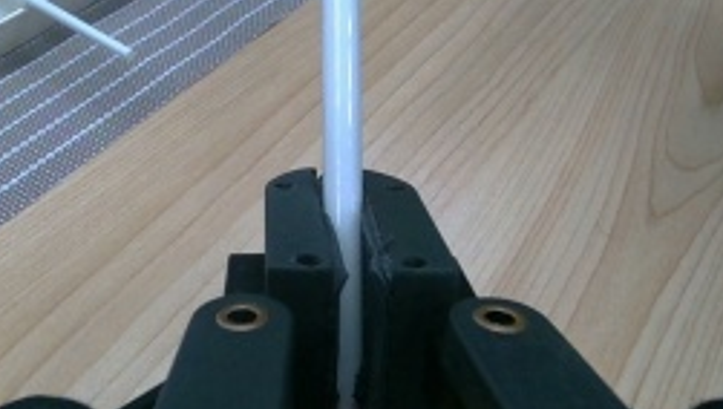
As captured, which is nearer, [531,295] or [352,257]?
[352,257]

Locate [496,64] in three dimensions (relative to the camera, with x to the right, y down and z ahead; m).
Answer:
(0.054, -0.057, 0.267)

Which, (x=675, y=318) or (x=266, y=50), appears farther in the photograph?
(x=266, y=50)

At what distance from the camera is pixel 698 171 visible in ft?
0.761

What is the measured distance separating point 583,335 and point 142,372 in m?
0.124

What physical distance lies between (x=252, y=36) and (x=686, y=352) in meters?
0.199

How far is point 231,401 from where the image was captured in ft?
0.198

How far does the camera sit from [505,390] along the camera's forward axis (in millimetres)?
65

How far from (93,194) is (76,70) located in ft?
0.233

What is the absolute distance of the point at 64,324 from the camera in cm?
17.1

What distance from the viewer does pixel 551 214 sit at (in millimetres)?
213

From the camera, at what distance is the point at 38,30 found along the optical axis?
0.254 meters

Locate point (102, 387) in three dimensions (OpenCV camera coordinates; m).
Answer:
(-0.070, 0.049, 0.160)

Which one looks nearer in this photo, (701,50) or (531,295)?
(531,295)

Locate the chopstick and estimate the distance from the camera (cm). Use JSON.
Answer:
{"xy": [341, 105], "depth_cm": 9.7}

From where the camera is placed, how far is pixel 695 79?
10.58 inches

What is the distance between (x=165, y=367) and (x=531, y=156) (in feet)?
0.475

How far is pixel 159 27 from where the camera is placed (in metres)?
0.269
